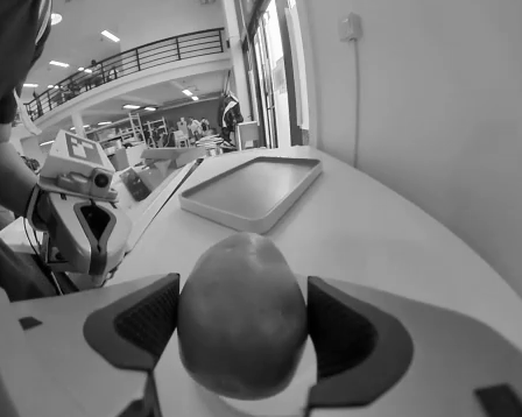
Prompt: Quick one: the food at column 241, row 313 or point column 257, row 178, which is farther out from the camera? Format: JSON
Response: {"result": "point column 257, row 178"}

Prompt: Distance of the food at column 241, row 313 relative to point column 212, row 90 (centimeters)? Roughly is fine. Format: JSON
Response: {"result_cm": 607}

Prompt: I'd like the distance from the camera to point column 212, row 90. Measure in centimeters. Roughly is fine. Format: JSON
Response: {"result_cm": 460}

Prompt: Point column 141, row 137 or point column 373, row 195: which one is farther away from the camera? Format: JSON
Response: {"result": "point column 141, row 137"}

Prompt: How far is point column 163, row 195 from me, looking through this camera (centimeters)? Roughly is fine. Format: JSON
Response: {"result_cm": 45}

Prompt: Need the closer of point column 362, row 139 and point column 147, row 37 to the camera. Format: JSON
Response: {"result": "point column 362, row 139"}

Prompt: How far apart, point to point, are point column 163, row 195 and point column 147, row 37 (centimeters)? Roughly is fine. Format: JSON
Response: {"result_cm": 607}

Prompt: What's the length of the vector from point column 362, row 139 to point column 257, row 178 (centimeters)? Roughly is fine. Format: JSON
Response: {"result_cm": 44}

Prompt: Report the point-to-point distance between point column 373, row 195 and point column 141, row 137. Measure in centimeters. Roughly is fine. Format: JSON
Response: {"result_cm": 613}

